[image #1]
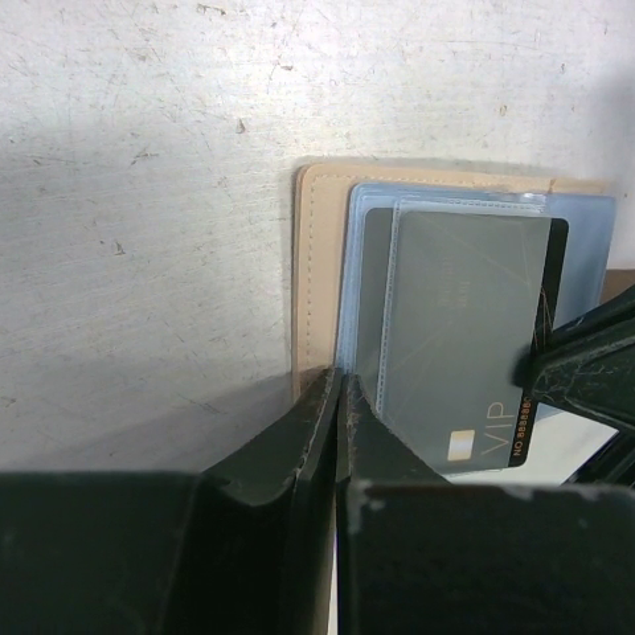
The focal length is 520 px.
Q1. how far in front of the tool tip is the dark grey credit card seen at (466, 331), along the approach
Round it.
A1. 0.02 m

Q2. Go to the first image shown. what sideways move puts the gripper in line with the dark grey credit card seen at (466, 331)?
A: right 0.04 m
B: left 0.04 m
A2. A: right 0.04 m

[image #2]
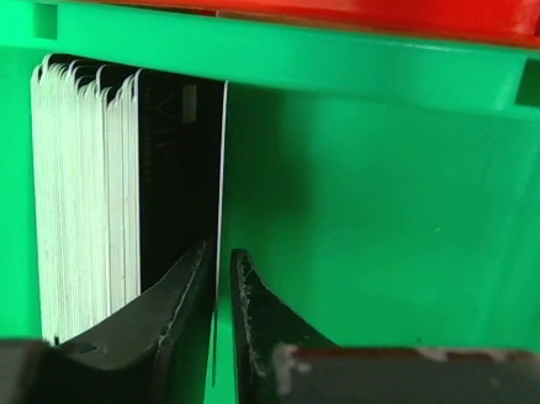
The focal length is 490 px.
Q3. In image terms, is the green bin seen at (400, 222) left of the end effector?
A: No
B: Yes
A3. A: No

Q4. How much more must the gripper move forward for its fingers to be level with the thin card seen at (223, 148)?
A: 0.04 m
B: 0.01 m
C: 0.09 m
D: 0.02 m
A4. A: 0.04 m

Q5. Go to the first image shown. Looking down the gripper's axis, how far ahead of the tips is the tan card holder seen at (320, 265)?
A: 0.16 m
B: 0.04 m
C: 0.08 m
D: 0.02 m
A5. D: 0.02 m

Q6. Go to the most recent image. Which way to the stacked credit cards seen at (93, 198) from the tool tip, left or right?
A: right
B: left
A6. B: left

